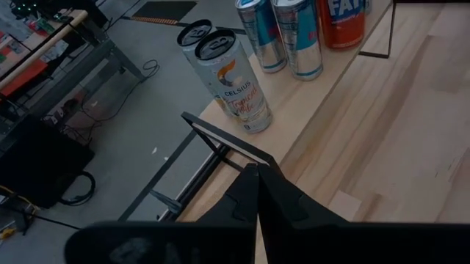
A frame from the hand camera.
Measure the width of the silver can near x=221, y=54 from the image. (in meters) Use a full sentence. The real width of the silver can near x=221, y=54 is roughly 0.053 meters.
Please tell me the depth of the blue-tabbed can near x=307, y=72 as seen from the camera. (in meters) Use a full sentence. Along the camera's viewing axis, the blue-tabbed can near x=307, y=72 is 0.384 meters out.
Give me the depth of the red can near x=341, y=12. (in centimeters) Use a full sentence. In this image, the depth of the red can near x=341, y=12 is roughly 34.6 centimeters.
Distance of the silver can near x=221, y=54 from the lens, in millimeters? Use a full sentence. In this image, the depth of the silver can near x=221, y=54 is roughly 267 millimeters.
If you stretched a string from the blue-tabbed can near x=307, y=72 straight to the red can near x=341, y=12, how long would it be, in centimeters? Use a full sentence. The estimated distance from the red can near x=341, y=12 to the blue-tabbed can near x=307, y=72 is 9.7 centimeters.
